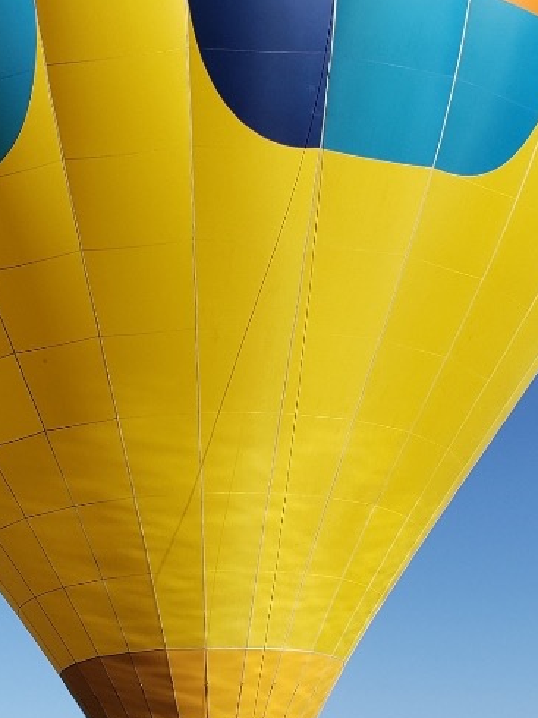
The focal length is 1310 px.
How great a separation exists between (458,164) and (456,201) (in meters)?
0.28

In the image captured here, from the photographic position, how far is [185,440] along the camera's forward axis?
9.89 metres

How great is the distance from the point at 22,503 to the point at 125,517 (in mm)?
903

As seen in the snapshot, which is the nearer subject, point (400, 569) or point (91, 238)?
point (91, 238)

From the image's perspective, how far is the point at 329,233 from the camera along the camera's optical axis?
991 centimetres

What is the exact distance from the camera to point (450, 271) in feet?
34.4

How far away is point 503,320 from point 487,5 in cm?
251

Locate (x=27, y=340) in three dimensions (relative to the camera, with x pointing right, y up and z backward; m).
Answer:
(-1.83, 0.14, -9.81)

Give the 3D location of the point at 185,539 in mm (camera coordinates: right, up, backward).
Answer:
(-644, -1399, -9991)

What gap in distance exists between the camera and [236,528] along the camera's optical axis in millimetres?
10024

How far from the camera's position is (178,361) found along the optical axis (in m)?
9.77

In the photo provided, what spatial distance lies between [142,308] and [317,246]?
1.38 meters

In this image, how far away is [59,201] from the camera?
9632 millimetres

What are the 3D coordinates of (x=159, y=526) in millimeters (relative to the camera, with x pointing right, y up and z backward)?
(-846, -1295, -9966)

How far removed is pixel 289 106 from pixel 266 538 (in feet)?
10.7

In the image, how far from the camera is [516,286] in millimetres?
11062

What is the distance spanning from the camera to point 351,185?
995 centimetres

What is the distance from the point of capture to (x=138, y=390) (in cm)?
978

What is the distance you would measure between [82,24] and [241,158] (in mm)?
1483
